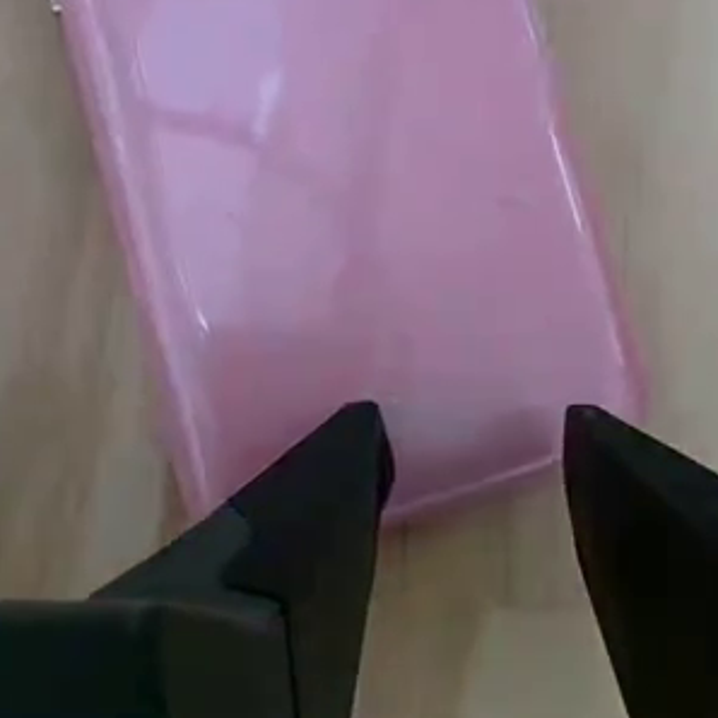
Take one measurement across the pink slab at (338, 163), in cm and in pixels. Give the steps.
Real size ≈ 6.4 cm
Endpoints: (118, 216), (552, 112)
Apparent size = √((552 − 118)² + (216 − 112)²) = 446 px
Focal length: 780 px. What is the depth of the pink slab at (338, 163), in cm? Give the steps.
Distance from the camera = focal length × real size ÷ apparent size = 780 × 6.4 ÷ 446 = 11.2 cm
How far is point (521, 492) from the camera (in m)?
0.115
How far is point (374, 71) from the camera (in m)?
0.111
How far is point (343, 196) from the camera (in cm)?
10.9
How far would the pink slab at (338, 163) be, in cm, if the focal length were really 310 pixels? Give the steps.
Distance from the camera = focal length × real size ÷ apparent size = 310 × 6.4 ÷ 446 = 4.4 cm
